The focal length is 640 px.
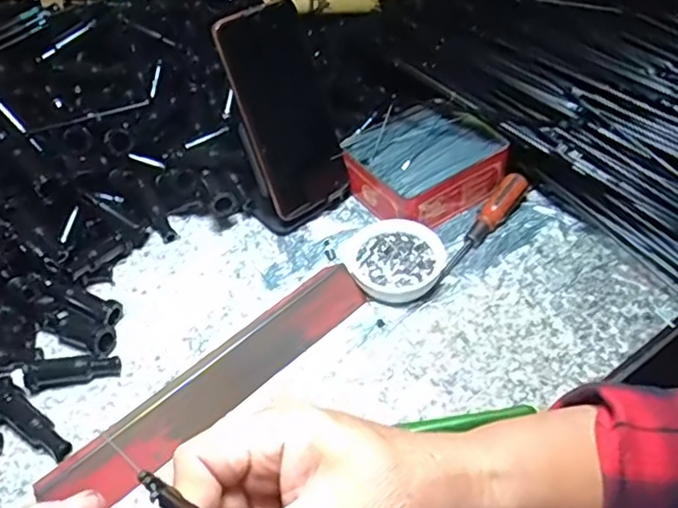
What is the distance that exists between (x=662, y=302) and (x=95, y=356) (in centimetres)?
42.7

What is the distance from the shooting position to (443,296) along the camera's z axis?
0.50m

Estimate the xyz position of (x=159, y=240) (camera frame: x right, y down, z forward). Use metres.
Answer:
(-0.162, -0.013, 0.566)

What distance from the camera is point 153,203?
1.864 ft

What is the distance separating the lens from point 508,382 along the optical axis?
0.45 m

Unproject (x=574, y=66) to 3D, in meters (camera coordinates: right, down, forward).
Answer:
(0.197, -0.157, 0.539)

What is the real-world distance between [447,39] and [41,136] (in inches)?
14.80

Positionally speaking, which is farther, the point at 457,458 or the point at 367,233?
the point at 367,233

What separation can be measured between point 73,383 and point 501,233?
1.191 feet

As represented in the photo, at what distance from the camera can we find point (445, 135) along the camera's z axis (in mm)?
583

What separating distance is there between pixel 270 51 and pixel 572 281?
0.986 ft

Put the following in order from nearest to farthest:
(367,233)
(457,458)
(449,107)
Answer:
(457,458) < (367,233) < (449,107)

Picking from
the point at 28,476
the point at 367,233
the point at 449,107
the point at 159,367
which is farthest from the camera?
the point at 449,107

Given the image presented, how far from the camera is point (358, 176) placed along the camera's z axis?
0.56m

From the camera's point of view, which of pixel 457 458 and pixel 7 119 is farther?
pixel 7 119

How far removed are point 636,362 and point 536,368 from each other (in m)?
0.08

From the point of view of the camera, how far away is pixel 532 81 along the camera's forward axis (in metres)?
0.55

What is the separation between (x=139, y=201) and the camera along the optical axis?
1.873 ft

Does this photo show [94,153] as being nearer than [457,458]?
No

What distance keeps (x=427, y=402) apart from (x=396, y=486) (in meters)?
0.22

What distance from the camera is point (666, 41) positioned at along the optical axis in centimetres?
52.9

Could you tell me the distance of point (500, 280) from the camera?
0.51 meters

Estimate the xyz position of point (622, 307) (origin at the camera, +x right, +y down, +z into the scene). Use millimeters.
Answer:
(213, 40, 487)
